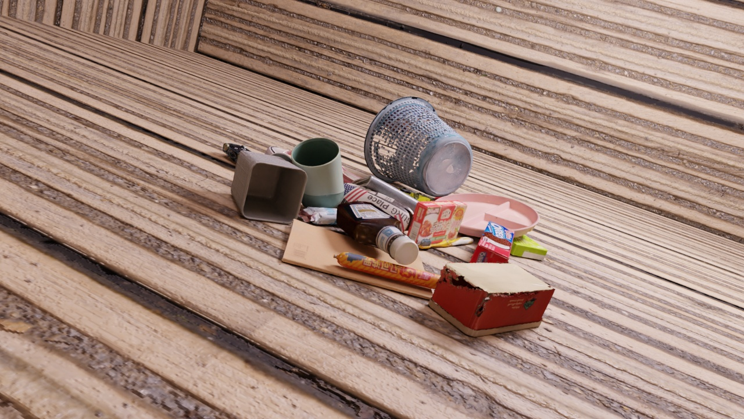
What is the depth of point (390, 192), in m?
1.022
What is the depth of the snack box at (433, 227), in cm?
98.0
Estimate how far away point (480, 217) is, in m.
1.141
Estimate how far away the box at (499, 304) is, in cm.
71.9
